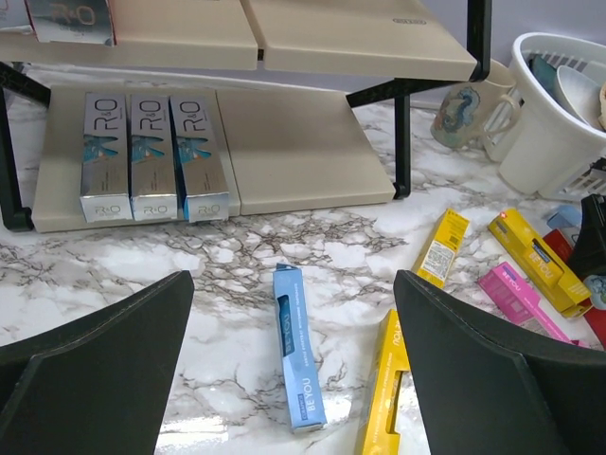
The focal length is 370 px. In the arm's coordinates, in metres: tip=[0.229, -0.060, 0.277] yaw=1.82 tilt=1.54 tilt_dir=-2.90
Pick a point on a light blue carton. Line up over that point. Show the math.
Light blue carton: at (304, 392)
Spot straight below the gripper: (240, 419)
Offset right in the picture ≈ 0.054 m
Offset up in the picture ≈ 0.017 m
Picture right, in the arm's axes = (cos(yaw), sin(yaw)) = (cos(1.82), sin(1.82)) = (-0.247, 0.969)
Picture up, in the arm's axes = (-sin(yaw), cos(yaw)) = (-0.969, -0.247)
Move = offset right × picture right + offset up × picture up = 0.054 × (-0.247, 0.969) + 0.017 × (-0.969, -0.247) = (-0.030, 0.048) m
New position = tip + move = (0.229, -0.060) + (-0.030, 0.048) = (0.199, -0.012) m
Distance to move = √((-0.030)² + 0.048²) = 0.057 m
Lined up before the move (within 0.02 m)? 0.057 ≥ 0.02, so no
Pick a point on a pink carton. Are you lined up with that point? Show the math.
Pink carton: at (507, 289)
Spot straight below the gripper: (240, 419)
Offset right in the picture ≈ 0.324 m
Offset up in the picture ≈ 0.158 m
Picture right, in the arm's axes = (cos(yaw), sin(yaw)) = (cos(1.82), sin(1.82)) = (-0.247, 0.969)
Picture up, in the arm's axes = (-sin(yaw), cos(yaw)) = (-0.969, -0.247)
Move = offset right × picture right + offset up × picture up = 0.324 × (-0.247, 0.969) + 0.158 × (-0.969, -0.247) = (-0.233, 0.275) m
New position = tip + move = (0.229, -0.060) + (-0.233, 0.275) = (-0.004, 0.215) m
Distance to move = √((-0.233)² + 0.275²) = 0.360 m
Lined up (within 0.02 m)? 0.360 ≥ 0.02, so no
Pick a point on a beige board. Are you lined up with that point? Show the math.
Beige board: at (301, 152)
Spot straight below the gripper: (240, 419)
Offset right in the picture ≈ 0.051 m
Offset up in the picture ≈ 0.361 m
Picture right, in the arm's axes = (cos(yaw), sin(yaw)) = (cos(1.82), sin(1.82)) = (-0.247, 0.969)
Picture up, in the arm's axes = (-sin(yaw), cos(yaw)) = (-0.969, -0.247)
Move = offset right × picture right + offset up × picture up = 0.051 × (-0.247, 0.969) + 0.361 × (-0.969, -0.247) = (-0.362, -0.040) m
New position = tip + move = (0.229, -0.060) + (-0.362, -0.040) = (-0.133, -0.100) m
Distance to move = √((-0.362)² + (-0.040)²) = 0.364 m
Lined up (within 0.02 m)? 0.364 ≥ 0.02, so no
